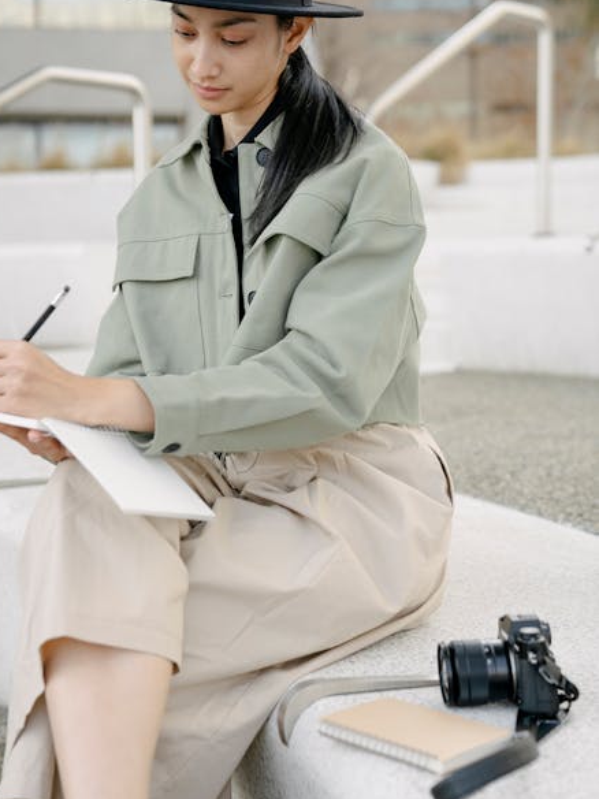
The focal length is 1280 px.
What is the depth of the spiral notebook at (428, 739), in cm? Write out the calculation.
Opposite edges: (320, 718), (512, 735)
True span ≈ 20.8 cm
Span in the image = sqrt((512 - 320)^2 + (735 - 718)^2) = 193 px
Depth = focal length * true span / span in the image = 1280 * 20.8 / 193 = 137.9 cm
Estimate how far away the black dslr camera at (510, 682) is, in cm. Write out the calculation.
Opposite edges: (439, 686), (577, 687)
True span ≈ 15.6 cm
Span in the image = sqrt((577 - 439)^2 + (687 - 686)^2) = 138 px
Depth = focal length * true span / span in the image = 1280 * 15.6 / 138 = 144.7 cm
